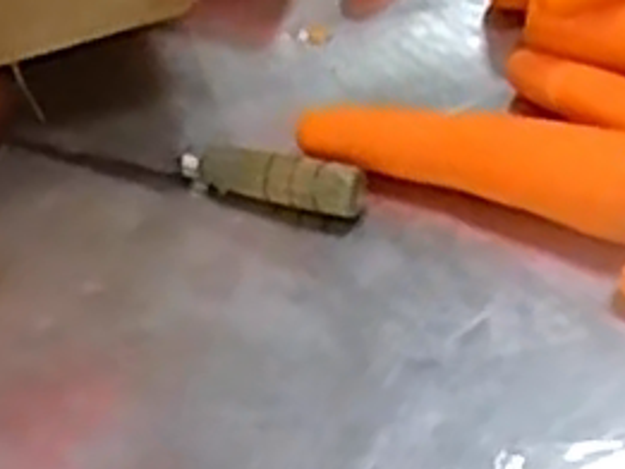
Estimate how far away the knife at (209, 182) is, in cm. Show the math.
Edges: (15, 136), (359, 222)
Real span across the line of sight ≈ 18.3 cm
Span in pixels = √((359 − 15)² + (222 − 136)²) = 355 px
Focal length ≈ 1360 px
Depth = focal length × real span / span in pixels = 1360 × 18.3 / 355 = 70.1 cm
